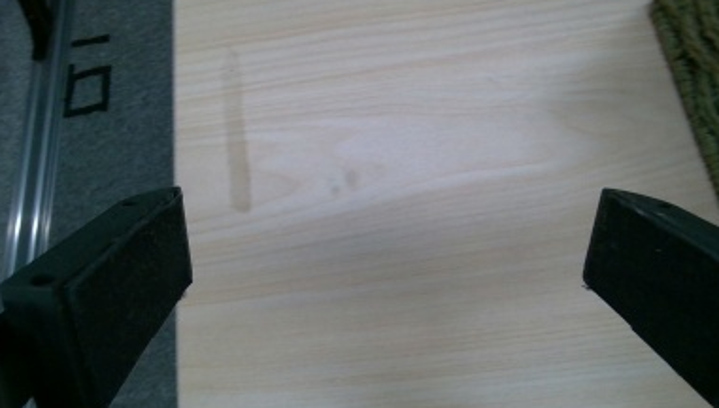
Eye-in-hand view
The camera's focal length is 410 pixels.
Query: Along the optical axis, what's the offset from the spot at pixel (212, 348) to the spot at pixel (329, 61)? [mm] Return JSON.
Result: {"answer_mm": 29}
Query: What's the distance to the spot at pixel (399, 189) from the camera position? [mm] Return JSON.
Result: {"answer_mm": 185}
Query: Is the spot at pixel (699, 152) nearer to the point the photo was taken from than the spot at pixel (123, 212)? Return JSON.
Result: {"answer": false}
